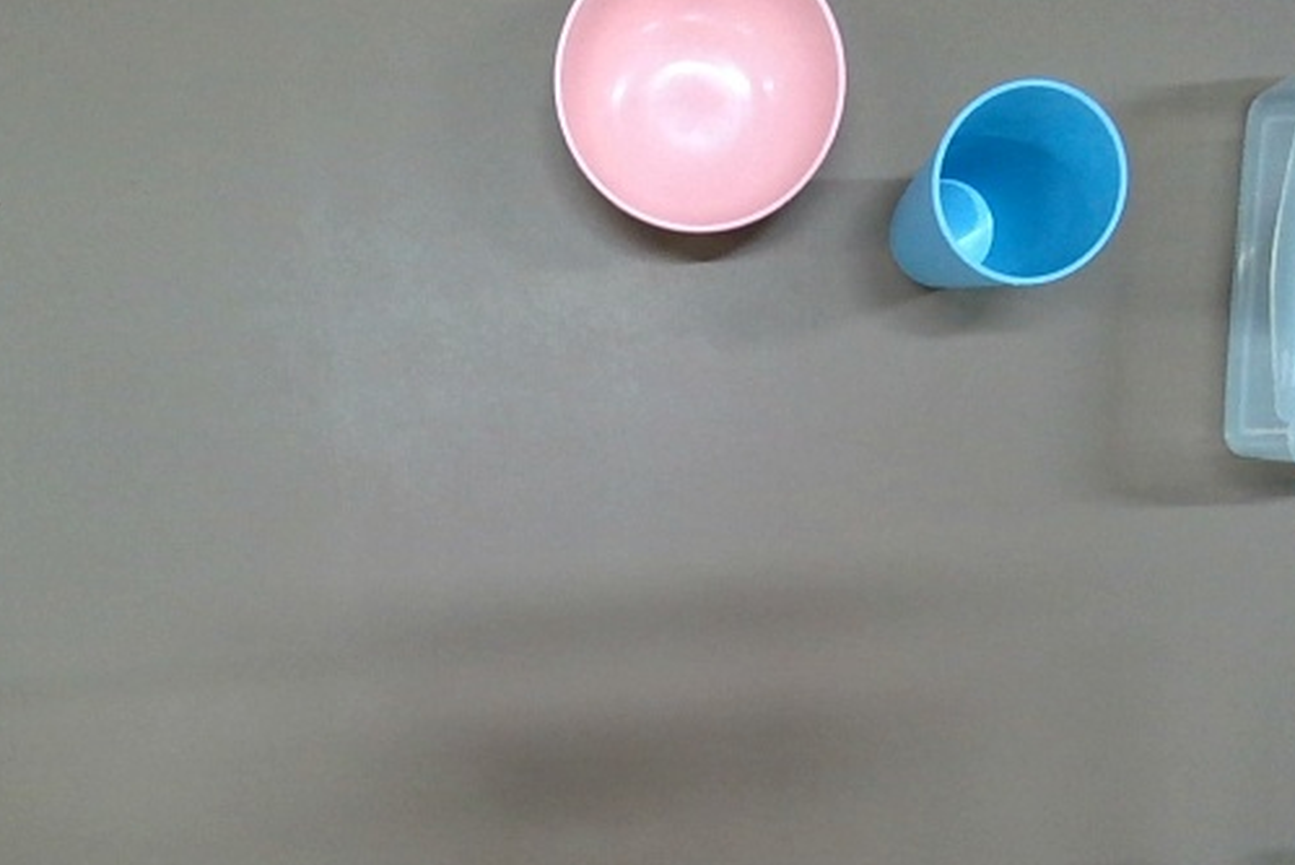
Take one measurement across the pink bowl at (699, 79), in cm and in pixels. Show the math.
Actual span ≈ 13.7 cm
Opposite edges: (556, 90), (842, 90)
Span in the image = 842 − 556 = 286 px
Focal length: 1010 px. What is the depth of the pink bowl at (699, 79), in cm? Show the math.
Distance from the camera = focal length × actual span ÷ span in the image = 1010 × 13.7 ÷ 286 = 48.4 cm
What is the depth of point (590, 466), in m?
0.543
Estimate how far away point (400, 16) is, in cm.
51.2
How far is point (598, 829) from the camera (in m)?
0.570
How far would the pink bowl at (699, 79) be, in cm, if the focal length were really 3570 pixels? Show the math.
Distance from the camera = focal length × actual span ÷ span in the image = 3570 × 13.7 ÷ 286 = 171.0 cm
